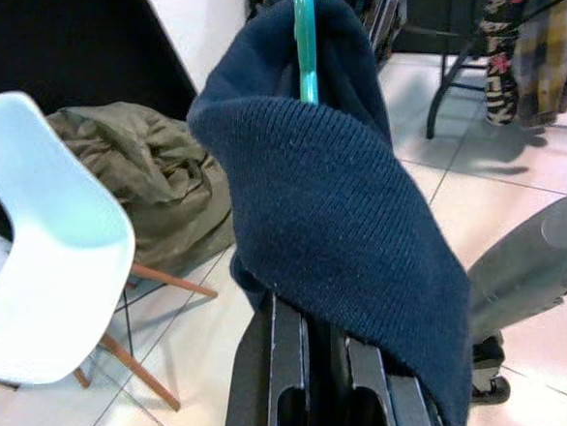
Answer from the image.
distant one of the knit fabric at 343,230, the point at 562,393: the point at 562,393
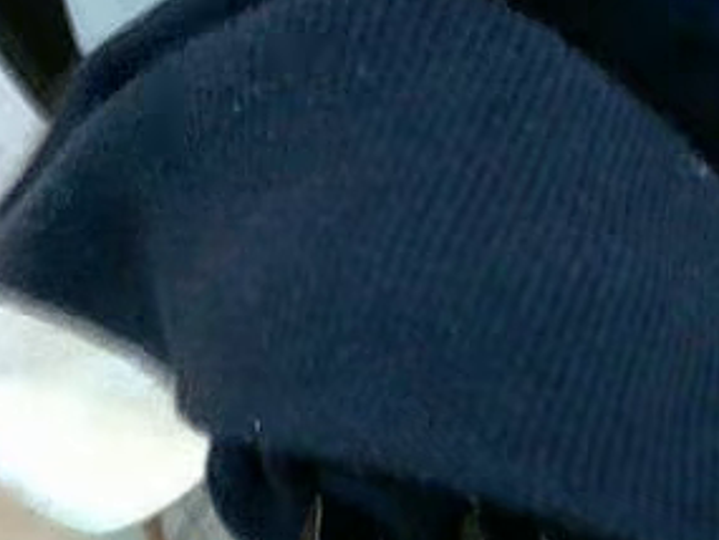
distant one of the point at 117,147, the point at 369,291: the point at 117,147
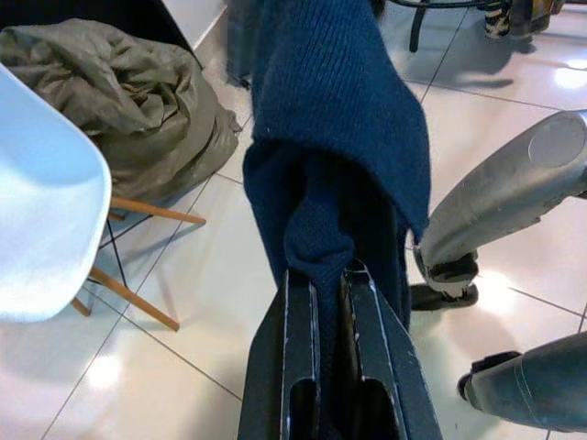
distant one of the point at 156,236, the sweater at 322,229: the point at 156,236
